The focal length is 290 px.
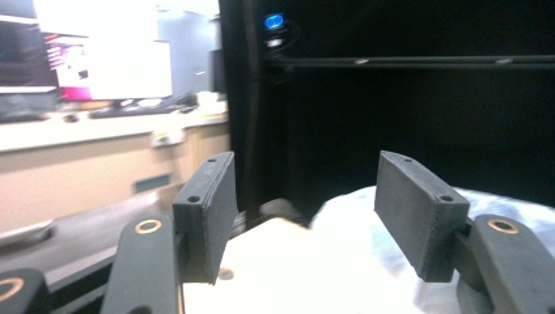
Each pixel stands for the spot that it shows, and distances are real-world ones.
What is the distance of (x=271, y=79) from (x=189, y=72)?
3284mm

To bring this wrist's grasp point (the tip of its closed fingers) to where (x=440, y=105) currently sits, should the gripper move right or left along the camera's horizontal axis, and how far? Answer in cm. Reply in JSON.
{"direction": "right", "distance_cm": 60.1}

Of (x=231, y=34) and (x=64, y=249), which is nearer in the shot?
(x=231, y=34)

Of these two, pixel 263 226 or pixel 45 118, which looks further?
pixel 45 118

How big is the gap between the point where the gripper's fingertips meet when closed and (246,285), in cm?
49.7

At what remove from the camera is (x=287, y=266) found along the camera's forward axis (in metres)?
0.60

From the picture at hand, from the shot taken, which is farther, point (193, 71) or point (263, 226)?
point (193, 71)

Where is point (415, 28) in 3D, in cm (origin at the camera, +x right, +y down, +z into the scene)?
(51.7, -48.5, 106.0)

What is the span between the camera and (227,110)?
151.3 cm

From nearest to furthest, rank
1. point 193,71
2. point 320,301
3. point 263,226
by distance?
point 320,301, point 263,226, point 193,71

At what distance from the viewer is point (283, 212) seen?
1.73 meters

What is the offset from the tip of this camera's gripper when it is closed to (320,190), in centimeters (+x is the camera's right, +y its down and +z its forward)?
(22.0, 17.4, 144.2)

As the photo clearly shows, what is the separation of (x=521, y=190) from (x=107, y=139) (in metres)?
1.71

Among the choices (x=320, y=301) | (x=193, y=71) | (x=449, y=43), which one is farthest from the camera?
(x=193, y=71)

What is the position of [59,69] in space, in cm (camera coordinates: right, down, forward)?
(-112.9, -45.1, 145.6)

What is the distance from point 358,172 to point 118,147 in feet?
3.91

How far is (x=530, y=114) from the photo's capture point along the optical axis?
0.90 metres

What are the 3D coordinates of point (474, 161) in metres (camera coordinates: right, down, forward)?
(0.717, 0.016, 1.029)

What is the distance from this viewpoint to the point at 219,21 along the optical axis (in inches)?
52.55

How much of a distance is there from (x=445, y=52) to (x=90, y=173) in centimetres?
160.0

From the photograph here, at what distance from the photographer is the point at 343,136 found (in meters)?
1.39

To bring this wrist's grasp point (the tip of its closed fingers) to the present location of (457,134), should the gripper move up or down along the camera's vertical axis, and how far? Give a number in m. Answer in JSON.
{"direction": "up", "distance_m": 0.093}

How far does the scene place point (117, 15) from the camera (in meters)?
1.89

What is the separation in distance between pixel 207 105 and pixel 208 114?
303mm

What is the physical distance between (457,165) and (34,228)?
2211mm

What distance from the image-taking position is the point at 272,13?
4.830ft

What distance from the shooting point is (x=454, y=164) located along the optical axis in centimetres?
107.5
